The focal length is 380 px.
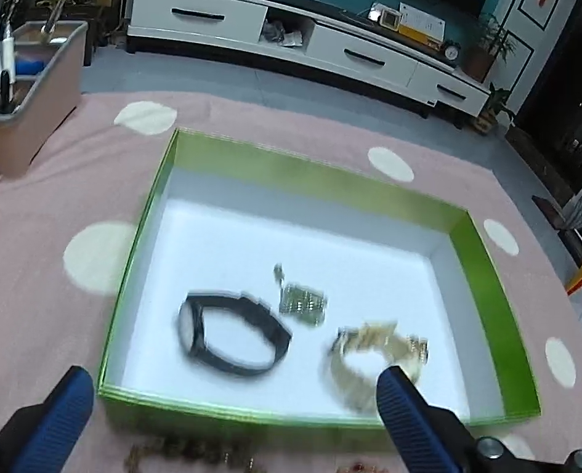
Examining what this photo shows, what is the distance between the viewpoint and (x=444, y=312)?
0.336 meters

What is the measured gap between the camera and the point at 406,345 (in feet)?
0.871

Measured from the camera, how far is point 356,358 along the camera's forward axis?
0.865 ft

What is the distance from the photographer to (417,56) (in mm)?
1772

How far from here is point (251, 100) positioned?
1.498 meters

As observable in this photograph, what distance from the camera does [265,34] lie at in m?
1.641

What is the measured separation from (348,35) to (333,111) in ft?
1.373

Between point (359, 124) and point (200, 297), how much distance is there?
1.585 meters

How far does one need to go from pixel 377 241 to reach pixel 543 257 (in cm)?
36.6

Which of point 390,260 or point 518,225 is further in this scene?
point 518,225

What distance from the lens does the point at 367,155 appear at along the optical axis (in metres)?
0.497

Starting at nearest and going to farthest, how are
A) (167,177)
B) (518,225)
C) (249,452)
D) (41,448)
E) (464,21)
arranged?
(41,448) < (249,452) < (167,177) < (518,225) < (464,21)

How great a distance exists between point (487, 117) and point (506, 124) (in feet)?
1.378

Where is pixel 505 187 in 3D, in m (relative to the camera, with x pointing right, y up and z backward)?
(1.228, 0.291, -1.888)

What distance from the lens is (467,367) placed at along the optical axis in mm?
288

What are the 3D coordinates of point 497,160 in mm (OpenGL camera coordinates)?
(1346, 502, -2156)

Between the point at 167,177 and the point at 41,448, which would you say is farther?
the point at 167,177

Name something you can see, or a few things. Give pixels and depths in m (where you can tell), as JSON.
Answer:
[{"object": "pale gold band", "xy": [375, 359]}, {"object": "brown bead bracelet", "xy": [196, 471]}, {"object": "green box", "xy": [166, 169]}, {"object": "black watch", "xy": [230, 333], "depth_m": 0.247}]
